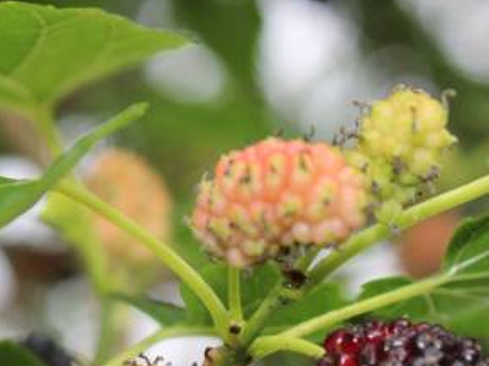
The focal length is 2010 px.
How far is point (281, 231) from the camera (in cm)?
21.3
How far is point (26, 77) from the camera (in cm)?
26.9
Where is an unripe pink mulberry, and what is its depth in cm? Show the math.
Pixel: (278, 200)
Endpoints: (192, 222), (362, 180)
Apparent span = √((362 - 192)² + (222 - 180)²) = 175 px
Real span ≈ 1.9 cm
Depth = focal length · real span / apparent span = 2010 · 1.9 / 175 = 21.8 cm
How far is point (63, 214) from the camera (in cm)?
31.2
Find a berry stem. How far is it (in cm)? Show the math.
Pixel: (342, 317)
Endpoints: (251, 351), (449, 277)
Apparent span = √((449 - 251)² + (351 - 277)²) = 211 px
Real span ≈ 2.4 cm
Depth = focal length · real span / apparent span = 2010 · 2.4 / 211 = 22.9 cm
